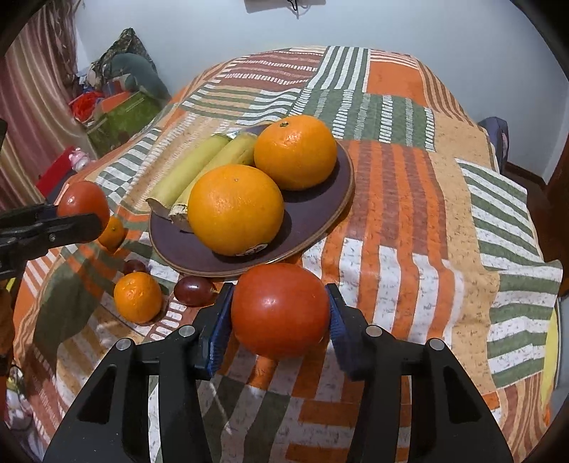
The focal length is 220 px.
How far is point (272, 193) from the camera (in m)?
0.133
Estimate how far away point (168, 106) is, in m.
0.424
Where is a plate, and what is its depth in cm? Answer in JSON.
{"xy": [313, 209], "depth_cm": 15.4}
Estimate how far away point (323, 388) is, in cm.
8.7
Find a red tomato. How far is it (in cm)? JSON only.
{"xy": [281, 302], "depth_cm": 8.4}
